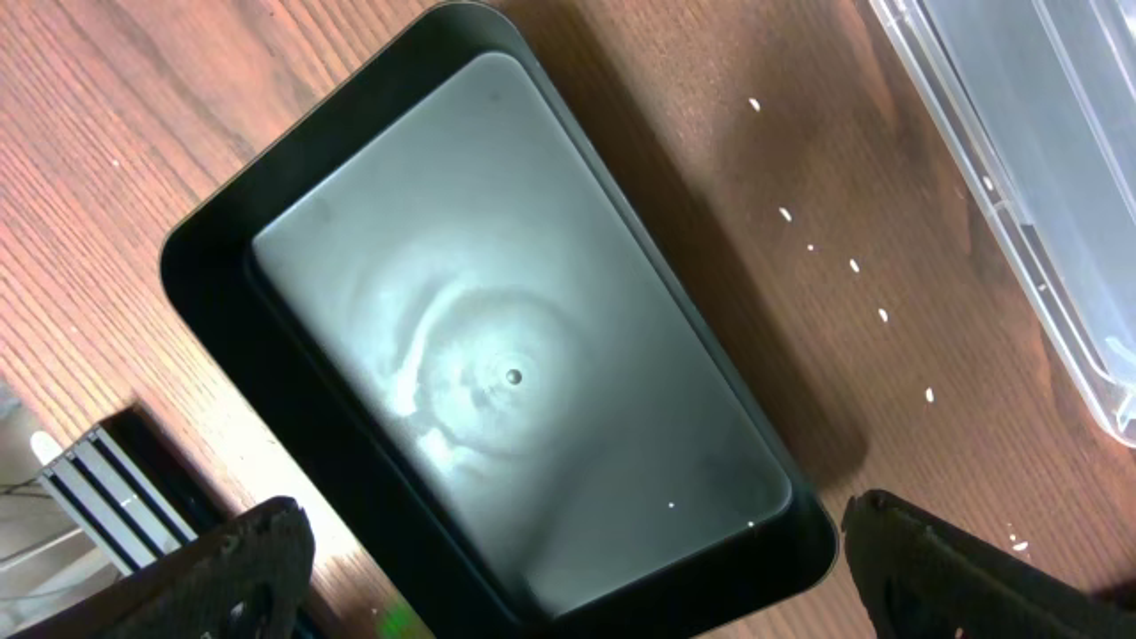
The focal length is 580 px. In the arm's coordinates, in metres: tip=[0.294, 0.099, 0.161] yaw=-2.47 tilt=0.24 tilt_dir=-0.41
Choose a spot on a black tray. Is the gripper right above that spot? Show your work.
Black tray: at (428, 295)
Spot straight below the gripper: (613, 304)
Error right in the image ≈ -0.086 m
Error up in the image ≈ 0.001 m
Image right, in the arm's axes = (cos(yaw), sin(yaw)) = (cos(-2.47), sin(-2.47)) = (-0.783, -0.622)
Image up, in the arm's axes = (-sin(yaw), cos(yaw)) = (0.622, -0.783)
Move = error right × image right + error up × image up = -0.086 × (-0.783, -0.622) + 0.001 × (0.622, -0.783) = (0.068, 0.053) m
Target = tip + move = (0.294, 0.099) + (0.068, 0.053) = (0.362, 0.152) m
Distance to move = √(0.068² + 0.053²) = 0.086 m
Lined up (within 0.02 m)? 0.086 ≥ 0.02, so no
